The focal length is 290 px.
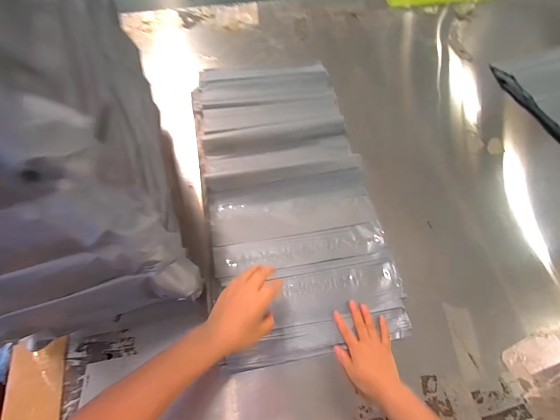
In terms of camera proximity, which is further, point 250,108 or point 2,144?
point 250,108

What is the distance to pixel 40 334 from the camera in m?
0.465

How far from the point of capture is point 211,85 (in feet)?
2.590

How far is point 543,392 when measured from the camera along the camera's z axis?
522 mm

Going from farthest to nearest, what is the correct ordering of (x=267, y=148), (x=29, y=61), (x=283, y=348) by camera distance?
(x=267, y=148), (x=283, y=348), (x=29, y=61)

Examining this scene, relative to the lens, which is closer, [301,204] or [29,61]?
[29,61]

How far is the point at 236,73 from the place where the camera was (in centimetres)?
83.8

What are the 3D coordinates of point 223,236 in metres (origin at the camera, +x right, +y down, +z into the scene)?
(-0.123, 0.059, 0.631)

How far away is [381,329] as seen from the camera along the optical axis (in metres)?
0.552

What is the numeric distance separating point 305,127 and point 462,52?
601mm

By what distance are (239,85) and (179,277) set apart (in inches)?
23.16

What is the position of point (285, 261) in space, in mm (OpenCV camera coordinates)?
(11, 106, 602)

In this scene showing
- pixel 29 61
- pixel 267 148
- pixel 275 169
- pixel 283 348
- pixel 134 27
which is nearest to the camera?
pixel 29 61

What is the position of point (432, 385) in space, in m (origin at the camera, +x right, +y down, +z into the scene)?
(0.274, 0.316, 0.525)

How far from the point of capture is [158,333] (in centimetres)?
65.6

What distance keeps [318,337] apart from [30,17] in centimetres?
56.5

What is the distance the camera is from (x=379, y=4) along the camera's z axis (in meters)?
0.985

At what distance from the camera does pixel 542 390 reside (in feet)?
1.718

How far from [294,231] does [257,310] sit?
0.855 ft

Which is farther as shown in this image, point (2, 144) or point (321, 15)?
point (321, 15)

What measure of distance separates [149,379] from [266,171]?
0.438m

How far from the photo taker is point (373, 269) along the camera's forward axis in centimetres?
59.9

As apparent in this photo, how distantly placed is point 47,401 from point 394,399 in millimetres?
563
